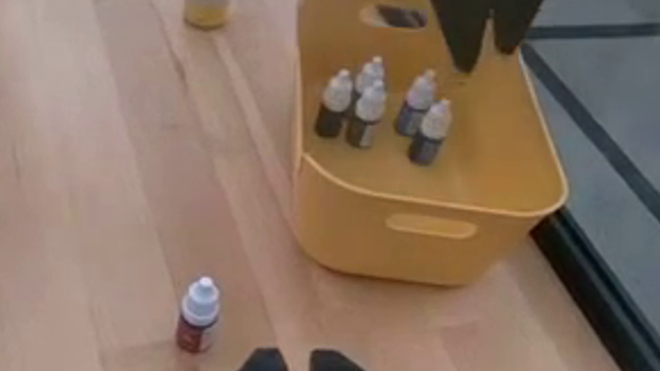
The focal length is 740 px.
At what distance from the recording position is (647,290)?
1.750 meters

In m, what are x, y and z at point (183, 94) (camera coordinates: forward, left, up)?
(0.525, 0.105, 0.064)

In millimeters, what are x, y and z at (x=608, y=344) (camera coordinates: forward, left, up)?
(453, -161, -95)

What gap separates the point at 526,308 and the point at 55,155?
30.4cm

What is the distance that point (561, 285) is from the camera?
19.04 inches

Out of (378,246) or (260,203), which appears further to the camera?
(260,203)

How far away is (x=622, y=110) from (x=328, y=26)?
1963 mm

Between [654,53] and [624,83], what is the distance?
270 mm

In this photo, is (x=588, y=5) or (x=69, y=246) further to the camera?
(x=588, y=5)

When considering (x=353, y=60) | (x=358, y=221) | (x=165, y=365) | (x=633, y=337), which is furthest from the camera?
(x=353, y=60)

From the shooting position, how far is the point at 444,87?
561 millimetres

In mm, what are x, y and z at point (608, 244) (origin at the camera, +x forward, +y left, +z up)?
(1832, -638, -145)

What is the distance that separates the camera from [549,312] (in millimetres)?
463

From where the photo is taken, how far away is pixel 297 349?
1.292 feet

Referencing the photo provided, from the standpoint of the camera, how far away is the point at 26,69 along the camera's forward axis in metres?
0.502

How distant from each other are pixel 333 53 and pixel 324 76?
1.8cm

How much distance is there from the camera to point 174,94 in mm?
522

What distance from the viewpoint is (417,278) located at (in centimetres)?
43.9

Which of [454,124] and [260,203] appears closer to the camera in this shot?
[260,203]

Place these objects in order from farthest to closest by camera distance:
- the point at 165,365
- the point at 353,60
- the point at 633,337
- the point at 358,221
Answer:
the point at 353,60, the point at 633,337, the point at 358,221, the point at 165,365

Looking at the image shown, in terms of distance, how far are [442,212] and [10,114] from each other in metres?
0.281

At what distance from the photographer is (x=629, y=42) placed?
8.629 ft

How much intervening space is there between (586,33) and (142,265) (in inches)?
96.09
